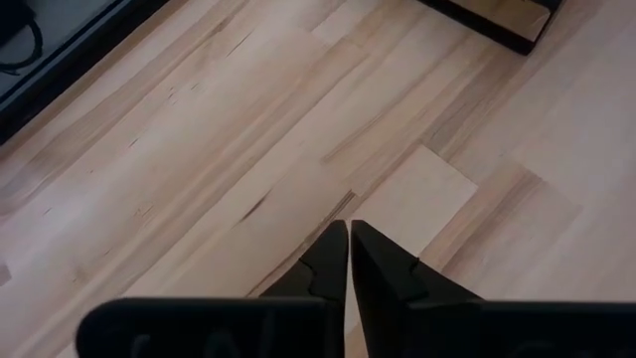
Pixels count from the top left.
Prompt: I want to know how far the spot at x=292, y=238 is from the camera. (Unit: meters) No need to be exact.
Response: The depth is 0.19 m.

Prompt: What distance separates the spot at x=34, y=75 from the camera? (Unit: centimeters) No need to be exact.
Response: 26 cm.

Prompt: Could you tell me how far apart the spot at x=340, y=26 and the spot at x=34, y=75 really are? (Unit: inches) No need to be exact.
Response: Straight line: 10 in.

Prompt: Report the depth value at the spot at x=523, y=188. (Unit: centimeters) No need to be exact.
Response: Around 18 cm.

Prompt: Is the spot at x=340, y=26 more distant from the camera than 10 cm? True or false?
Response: true

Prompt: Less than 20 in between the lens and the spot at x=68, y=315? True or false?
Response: true

